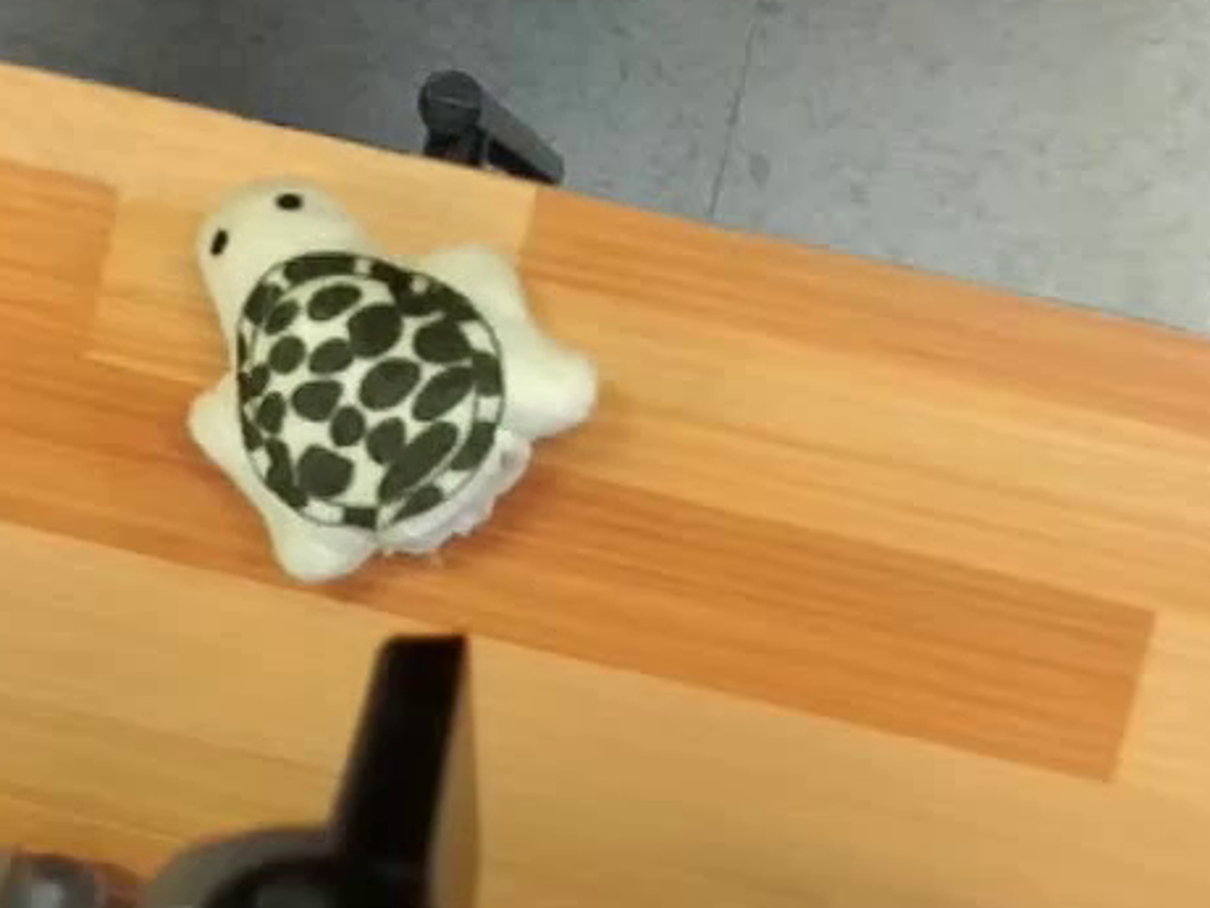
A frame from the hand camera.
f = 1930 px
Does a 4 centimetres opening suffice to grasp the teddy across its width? No.
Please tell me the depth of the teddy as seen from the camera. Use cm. 32.0
